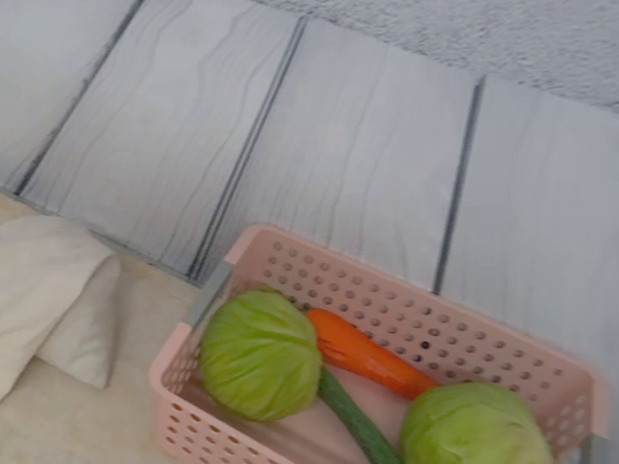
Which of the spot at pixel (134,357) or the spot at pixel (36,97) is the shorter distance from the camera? The spot at pixel (134,357)
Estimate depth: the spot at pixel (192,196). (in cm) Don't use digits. Fifty-seven centimetres
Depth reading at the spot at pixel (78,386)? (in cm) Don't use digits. Forty-three centimetres
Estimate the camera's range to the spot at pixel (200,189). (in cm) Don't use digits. Fifty-eight centimetres
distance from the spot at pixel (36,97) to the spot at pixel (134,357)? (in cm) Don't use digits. Thirty centimetres
